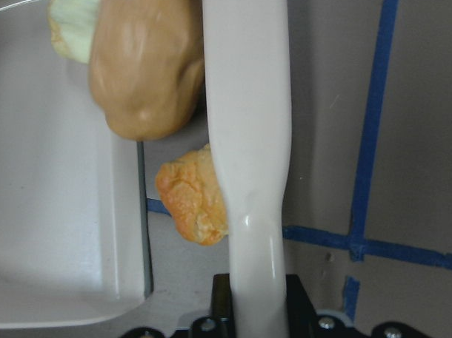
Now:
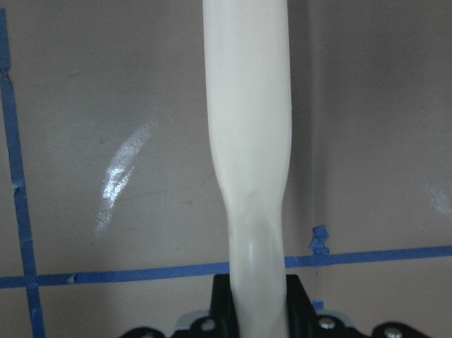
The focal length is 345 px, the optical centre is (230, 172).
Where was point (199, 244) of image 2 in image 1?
out of view
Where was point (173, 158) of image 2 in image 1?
out of view
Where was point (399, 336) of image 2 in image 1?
on the gripper
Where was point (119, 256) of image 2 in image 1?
out of view
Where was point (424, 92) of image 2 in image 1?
out of view
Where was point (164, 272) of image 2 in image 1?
out of view
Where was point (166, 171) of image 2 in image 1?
out of view
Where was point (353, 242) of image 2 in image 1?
out of view
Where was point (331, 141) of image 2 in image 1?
out of view
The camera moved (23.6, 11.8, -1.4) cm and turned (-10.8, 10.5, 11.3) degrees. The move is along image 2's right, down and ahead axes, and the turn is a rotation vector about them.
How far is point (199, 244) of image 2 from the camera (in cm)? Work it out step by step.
Same point in image 1: out of view, so can't triangulate
Depth by eye: about 28.7 cm
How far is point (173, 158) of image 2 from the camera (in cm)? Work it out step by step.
Same point in image 1: out of view, so can't triangulate
Depth by eye: about 27.5 cm
